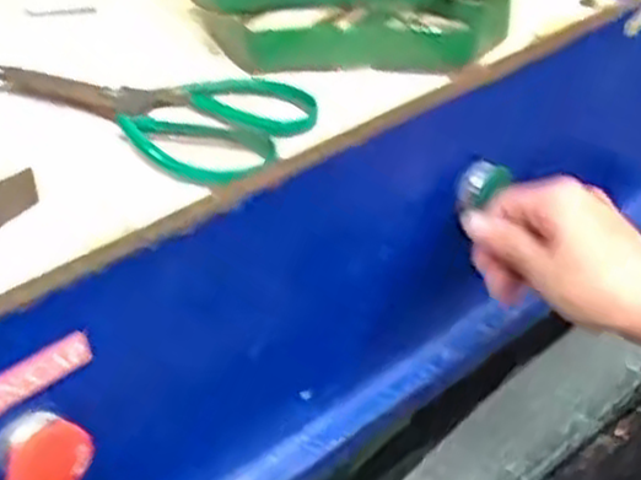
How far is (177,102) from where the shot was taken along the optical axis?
55.6 centimetres

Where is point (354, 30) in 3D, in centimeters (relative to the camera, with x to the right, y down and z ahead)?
(2.1, -12.7, 56.5)

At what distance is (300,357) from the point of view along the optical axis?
0.566 m

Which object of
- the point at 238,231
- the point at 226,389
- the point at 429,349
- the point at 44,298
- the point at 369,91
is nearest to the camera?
the point at 44,298

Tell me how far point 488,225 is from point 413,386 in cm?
12.9

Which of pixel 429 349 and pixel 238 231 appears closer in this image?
pixel 238 231

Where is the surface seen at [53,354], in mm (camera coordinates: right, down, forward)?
(-122, 52, 425)

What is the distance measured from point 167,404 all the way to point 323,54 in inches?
9.25

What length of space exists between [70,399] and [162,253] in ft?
0.276

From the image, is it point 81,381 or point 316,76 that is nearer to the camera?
point 81,381

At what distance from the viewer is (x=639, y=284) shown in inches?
19.93

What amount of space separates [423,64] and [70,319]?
0.279 meters

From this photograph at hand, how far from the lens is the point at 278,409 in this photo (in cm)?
57.3

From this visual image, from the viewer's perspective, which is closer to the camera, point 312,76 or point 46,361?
point 46,361

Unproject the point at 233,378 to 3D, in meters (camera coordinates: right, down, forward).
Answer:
(-0.050, 0.080, 0.531)

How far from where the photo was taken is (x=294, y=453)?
1.916 ft

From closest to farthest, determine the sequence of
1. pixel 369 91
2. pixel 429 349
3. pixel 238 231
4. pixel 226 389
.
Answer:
1. pixel 238 231
2. pixel 226 389
3. pixel 369 91
4. pixel 429 349

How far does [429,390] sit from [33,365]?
0.981 ft

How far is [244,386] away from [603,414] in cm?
35.0

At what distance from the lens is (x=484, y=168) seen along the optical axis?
59.5 centimetres

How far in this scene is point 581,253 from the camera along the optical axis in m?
0.524

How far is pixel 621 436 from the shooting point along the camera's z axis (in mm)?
760

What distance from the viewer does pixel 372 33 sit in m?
0.566
